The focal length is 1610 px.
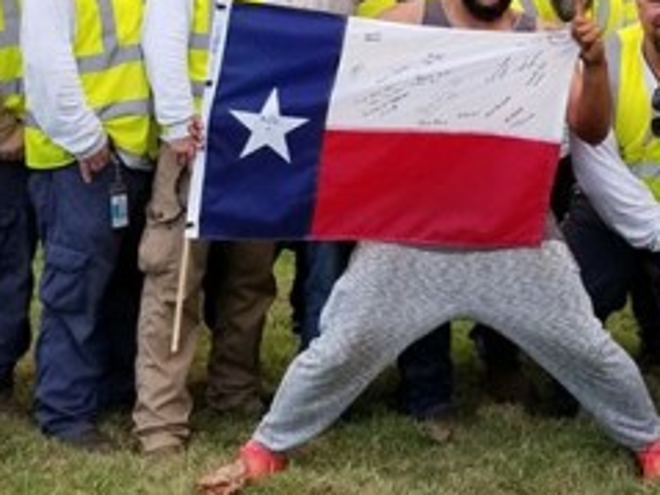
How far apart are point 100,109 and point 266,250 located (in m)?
0.83

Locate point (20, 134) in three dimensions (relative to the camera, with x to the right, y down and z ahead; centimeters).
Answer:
(-104, -39, 561)

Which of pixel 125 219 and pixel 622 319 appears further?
pixel 622 319

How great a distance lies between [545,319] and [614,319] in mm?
2153

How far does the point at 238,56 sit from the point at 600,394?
1531 millimetres

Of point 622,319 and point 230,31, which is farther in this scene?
point 622,319

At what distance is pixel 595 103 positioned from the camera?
4883mm

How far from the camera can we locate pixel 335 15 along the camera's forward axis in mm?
4972

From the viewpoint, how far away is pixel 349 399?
16.7 feet

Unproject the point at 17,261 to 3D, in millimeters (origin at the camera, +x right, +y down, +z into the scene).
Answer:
(-1108, 45, 5944)

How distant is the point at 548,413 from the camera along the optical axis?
18.9 feet

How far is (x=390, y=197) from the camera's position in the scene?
4987 millimetres

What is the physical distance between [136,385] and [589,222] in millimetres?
1672

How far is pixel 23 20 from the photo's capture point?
533 cm

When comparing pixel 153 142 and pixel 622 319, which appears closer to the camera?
pixel 153 142

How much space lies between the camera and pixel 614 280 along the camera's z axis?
5466mm

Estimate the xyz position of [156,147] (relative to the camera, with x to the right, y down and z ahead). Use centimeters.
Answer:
(-58, -34, 554)

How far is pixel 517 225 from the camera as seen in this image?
4913 millimetres

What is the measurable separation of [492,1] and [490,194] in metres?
0.59

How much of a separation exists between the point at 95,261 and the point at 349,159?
1003 mm

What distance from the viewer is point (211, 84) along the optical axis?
504cm
